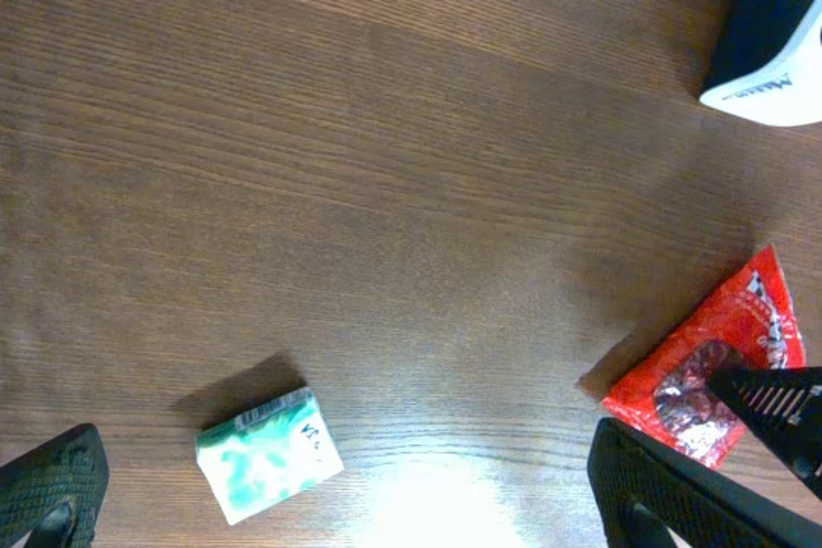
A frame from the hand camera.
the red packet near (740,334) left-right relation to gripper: Right
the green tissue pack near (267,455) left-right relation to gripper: Left
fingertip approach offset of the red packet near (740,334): 8.9 in
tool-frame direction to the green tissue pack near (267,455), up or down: Down
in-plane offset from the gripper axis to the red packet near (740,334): Right 11.0 in, then down 4.7 in
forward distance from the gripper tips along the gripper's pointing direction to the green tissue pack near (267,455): 5.4 in
